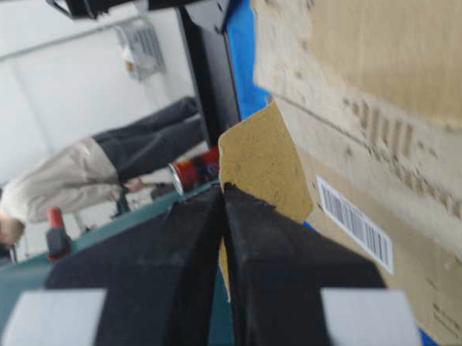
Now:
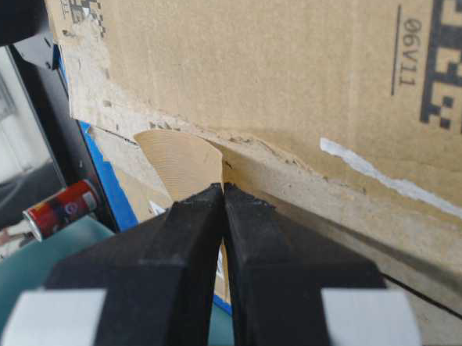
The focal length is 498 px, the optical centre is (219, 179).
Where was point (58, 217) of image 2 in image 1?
[200, 175]
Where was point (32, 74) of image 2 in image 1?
[196, 36]
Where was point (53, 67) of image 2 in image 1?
[220, 31]
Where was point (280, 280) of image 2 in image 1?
on the gripper
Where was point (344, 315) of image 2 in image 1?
on the gripper
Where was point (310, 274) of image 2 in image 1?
on the gripper
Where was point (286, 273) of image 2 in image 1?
on the gripper
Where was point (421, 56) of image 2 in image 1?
out of view
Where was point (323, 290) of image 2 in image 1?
on the gripper
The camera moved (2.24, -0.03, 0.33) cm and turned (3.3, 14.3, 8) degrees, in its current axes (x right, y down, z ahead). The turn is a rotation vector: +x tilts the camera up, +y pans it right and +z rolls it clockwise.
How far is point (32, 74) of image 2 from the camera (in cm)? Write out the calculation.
In image 1: (196, 36)
Lens distortion: small
Without the rotation = (196, 36) rotated by (-3.3, -14.3, -8) degrees = (50, 74)
Parallax in x = 50 − 32 = 18 px
Pixels from centre = 50 − 219 = -169 px
Depth = (focal length × move right − pixels from centre × move ahead) / parallax = (498 × 2.24 − (-169) × 0.33) / 18 = (1115.52 − (-55.77)) / 18 = 1171.29 / 18 = 65.1 cm
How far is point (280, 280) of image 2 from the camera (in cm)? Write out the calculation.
In image 1: it moves with the camera, so can't triangulate
Estimated depth ≈ 7.1 cm
